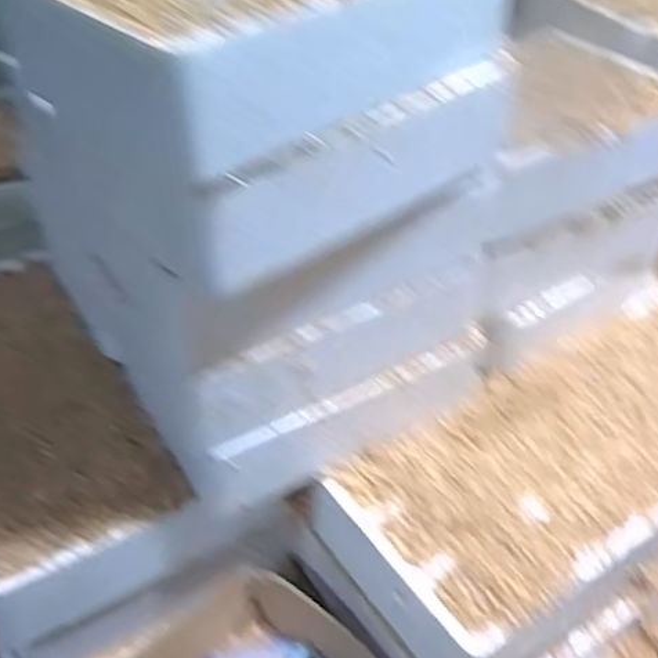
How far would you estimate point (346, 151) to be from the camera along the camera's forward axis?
433 mm

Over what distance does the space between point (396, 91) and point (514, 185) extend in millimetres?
158

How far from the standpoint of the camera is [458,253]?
22.33 inches

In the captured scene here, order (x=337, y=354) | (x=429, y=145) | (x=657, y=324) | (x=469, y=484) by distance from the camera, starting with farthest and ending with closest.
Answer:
(x=657, y=324) > (x=469, y=484) > (x=337, y=354) > (x=429, y=145)

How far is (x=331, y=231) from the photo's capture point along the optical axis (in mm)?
457

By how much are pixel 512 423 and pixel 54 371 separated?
38.6 cm

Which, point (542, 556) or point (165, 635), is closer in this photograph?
point (542, 556)

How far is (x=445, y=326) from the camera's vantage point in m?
0.612

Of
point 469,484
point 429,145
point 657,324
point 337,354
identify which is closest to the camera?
point 429,145

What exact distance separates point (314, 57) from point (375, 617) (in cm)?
41.4

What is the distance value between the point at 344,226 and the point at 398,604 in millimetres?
278

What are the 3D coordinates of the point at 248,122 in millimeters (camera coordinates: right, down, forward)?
(-38, -97, 374)

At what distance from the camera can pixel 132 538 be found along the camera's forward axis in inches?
22.80

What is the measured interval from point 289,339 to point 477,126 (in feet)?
0.589

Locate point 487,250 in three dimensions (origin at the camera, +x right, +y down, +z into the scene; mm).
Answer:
(117, -58, 587)

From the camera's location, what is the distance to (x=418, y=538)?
0.580 meters

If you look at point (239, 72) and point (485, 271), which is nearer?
point (239, 72)

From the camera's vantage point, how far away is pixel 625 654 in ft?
2.451

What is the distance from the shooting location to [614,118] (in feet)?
1.975

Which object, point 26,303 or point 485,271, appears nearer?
point 485,271

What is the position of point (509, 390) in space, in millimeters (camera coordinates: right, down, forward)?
(154, 52, 680)

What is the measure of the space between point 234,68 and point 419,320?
28.1 cm

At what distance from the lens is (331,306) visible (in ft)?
1.700
